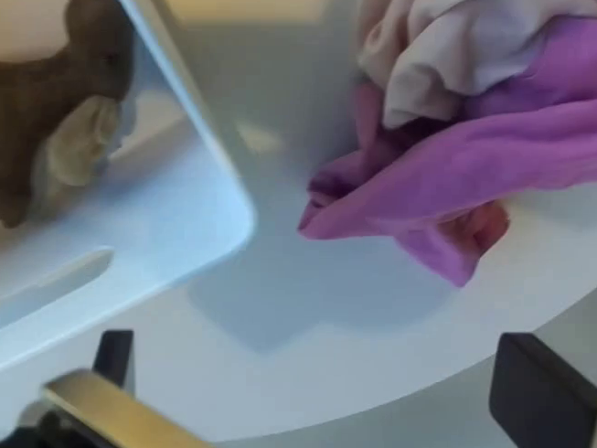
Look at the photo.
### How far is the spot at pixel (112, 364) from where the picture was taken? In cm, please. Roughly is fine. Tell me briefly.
Close to 13 cm.

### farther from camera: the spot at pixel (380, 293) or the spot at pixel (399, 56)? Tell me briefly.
The spot at pixel (380, 293) is farther.

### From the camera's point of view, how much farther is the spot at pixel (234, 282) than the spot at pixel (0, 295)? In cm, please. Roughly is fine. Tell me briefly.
The spot at pixel (234, 282) is 15 cm farther back.

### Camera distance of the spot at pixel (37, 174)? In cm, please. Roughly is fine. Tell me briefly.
It's about 43 cm away.

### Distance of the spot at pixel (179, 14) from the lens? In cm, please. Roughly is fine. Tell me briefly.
42 cm from the camera.

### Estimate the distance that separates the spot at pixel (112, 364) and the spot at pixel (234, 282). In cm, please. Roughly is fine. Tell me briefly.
About 43 cm apart.

